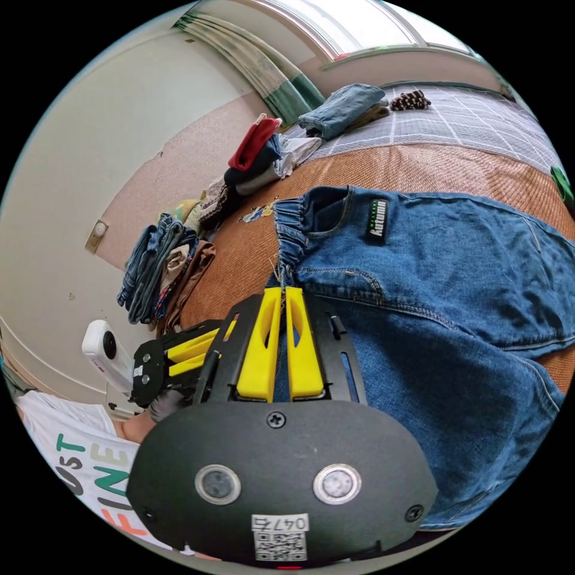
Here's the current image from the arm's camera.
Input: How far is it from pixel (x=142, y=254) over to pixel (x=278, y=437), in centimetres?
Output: It's about 55.5 cm.
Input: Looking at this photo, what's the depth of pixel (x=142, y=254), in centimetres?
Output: The camera is 36.7 cm from pixel (x=142, y=254).
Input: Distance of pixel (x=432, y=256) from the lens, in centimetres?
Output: Somewhere near 14.3 cm.
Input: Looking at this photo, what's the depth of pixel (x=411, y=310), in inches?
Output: It's 4.9 in away.
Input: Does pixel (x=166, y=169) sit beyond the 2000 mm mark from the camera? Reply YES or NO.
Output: NO
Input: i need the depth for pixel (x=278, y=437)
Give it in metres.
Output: Close to 0.040 m.
